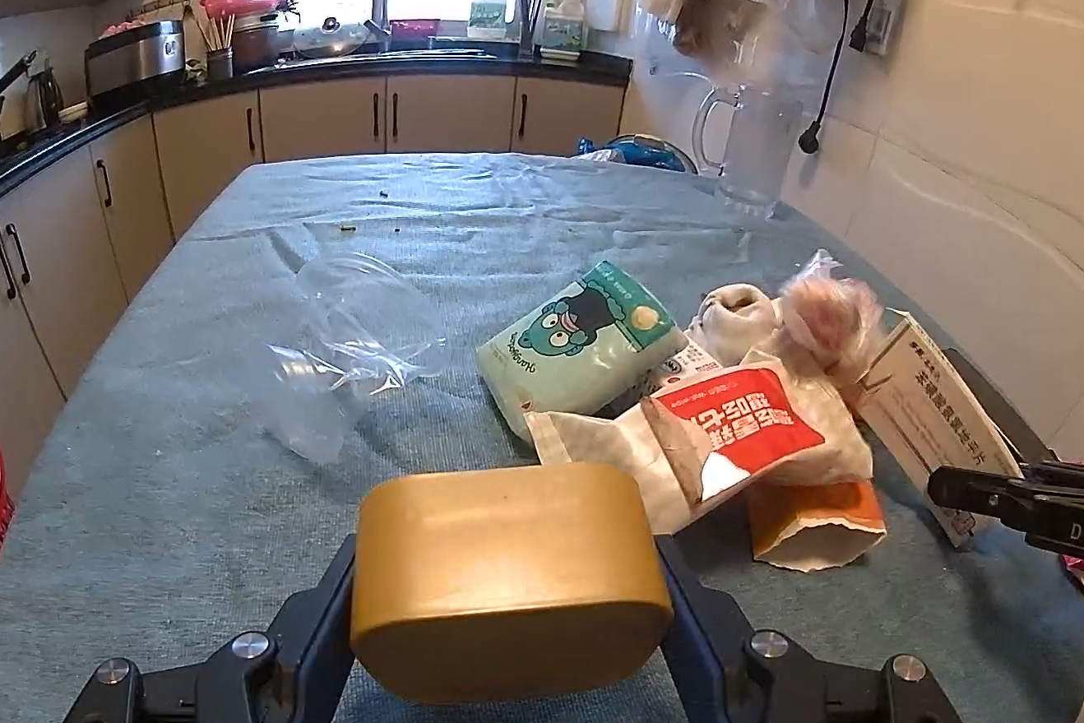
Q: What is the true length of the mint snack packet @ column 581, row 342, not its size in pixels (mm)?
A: close to 77 millimetres
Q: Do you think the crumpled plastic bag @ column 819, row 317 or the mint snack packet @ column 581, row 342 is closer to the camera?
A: The crumpled plastic bag is the nearer one.
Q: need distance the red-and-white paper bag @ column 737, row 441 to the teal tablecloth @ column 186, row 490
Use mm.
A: It comes to 199 millimetres.
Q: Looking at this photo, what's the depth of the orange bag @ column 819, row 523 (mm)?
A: Close to 153 millimetres.
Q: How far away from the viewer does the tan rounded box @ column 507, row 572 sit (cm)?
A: It's about 8.0 centimetres away.
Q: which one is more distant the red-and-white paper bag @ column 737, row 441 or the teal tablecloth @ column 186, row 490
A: the teal tablecloth
